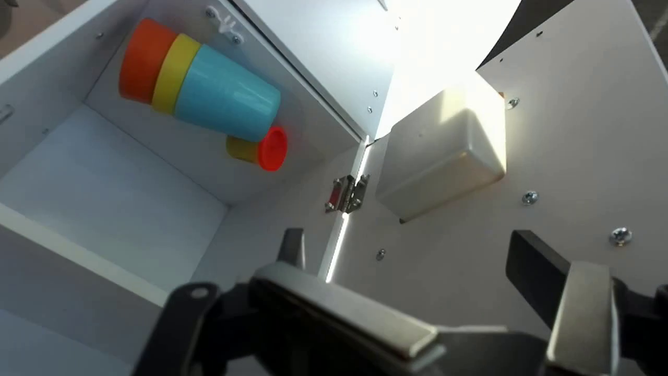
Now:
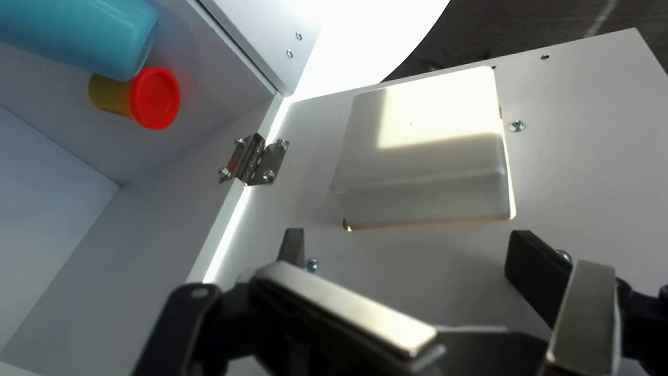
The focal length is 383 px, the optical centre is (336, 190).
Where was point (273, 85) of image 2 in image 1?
[358, 135]
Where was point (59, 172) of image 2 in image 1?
[189, 199]
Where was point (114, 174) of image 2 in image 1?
[226, 200]
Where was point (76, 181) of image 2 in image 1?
[200, 206]
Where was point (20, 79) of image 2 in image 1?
[170, 134]
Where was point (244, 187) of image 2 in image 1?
[343, 214]
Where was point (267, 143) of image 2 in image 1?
[356, 181]
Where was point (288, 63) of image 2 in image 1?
[369, 117]
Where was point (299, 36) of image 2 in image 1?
[376, 94]
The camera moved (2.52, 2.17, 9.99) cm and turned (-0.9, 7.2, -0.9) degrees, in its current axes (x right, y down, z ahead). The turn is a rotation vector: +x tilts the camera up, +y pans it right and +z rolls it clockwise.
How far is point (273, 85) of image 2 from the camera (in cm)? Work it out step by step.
Same point in image 1: (358, 135)
Lens distortion: small
Corrected for the turn = (358, 135) rotated by (0.9, -7.2, 0.9) degrees = (311, 129)
Parallax in y = 129 - 85 = 44 px
Pixels from centre = 129 - 190 = -61 px
Depth = (focal length × move down - pixels from centre × move ahead) / parallax = (383 × 2.17 - (-61) × 9.99) / 44 = (831.11 - (-609.39)) / 44 = 1440.5 / 44 = 32.7 cm
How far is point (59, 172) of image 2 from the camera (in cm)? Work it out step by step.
Same point in image 1: (189, 199)
Lens distortion: small
Corrected for the turn = (189, 199) rotated by (0.9, -7.2, 0.9) degrees = (131, 190)
Parallax in x = 131 - 59 = 72 px
Pixels from centre = 131 - 336 = -205 px
Depth = (focal length × move right - pixels from centre × move ahead) / parallax = (383 × 2.52 - (-205) × 9.99) / 72 = (965.16 - (-2047.95)) / 72 = 3013.11 / 72 = 41.8 cm
